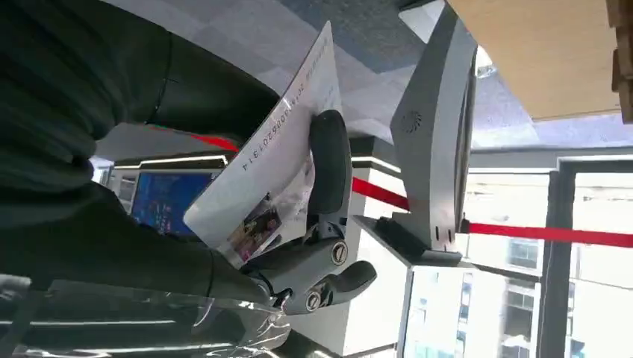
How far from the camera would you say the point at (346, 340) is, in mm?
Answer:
3135mm
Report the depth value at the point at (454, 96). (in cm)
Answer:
129cm
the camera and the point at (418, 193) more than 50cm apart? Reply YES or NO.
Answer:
YES
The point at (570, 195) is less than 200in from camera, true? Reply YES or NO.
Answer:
YES
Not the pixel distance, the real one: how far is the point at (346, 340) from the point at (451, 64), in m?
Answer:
2.76m
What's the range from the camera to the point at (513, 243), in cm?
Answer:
320cm
